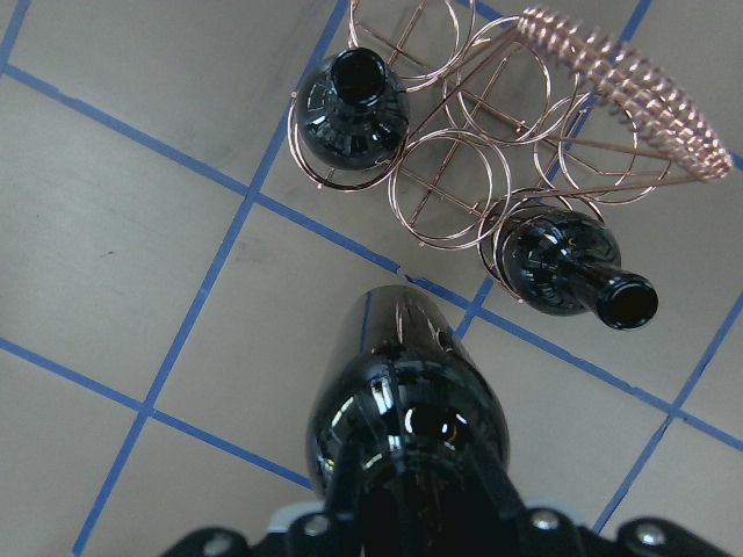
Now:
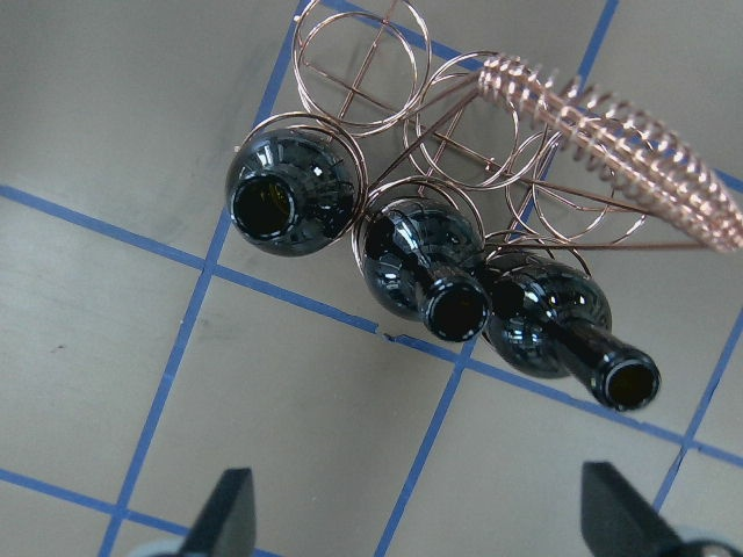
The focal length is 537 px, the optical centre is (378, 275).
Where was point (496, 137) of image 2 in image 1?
[530, 102]
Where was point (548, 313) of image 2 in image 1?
[563, 252]
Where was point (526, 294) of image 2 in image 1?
[545, 236]
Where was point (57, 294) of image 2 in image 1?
[112, 203]
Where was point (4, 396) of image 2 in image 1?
[54, 291]
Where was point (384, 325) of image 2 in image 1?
[406, 267]
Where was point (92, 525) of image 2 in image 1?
[119, 418]
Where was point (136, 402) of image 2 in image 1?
[172, 311]
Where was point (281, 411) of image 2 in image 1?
[302, 335]
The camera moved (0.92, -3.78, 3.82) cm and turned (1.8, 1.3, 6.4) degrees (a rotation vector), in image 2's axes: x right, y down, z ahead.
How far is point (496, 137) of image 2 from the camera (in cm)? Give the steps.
In image 1: (530, 102)
Lens distortion: small
Without the rotation = (530, 102) rotated by (-1.8, -1.3, -6.4) degrees = (497, 106)
Shift in y = 106 − 137 = -31 px
Pixels from centre = 106 − 275 = -169 px
Depth = (focal length × move down − pixels from centre × move ahead) ÷ shift = (537 × (-3.78) − (-169) × 3.82) ÷ (-31) = (-2029.86 − (-645.58)) ÷ (-31) = -1384.28 ÷ (-31) = 44.7 cm
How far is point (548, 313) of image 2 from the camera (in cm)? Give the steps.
In image 1: (563, 252)
Lens distortion: small
Without the rotation = (563, 252) rotated by (-1.8, -1.3, -6.4) degrees = (547, 249)
Shift in y = 249 − 313 = -64 px
Pixels from centre = 249 − 275 = -26 px
Depth = (focal length × move down − pixels from centre × move ahead) ÷ shift = (537 × (-3.78) − (-26) × 3.82) ÷ (-64) = (-2029.86 − (-99.32)) ÷ (-64) = -1930.54 ÷ (-64) = 30.2 cm
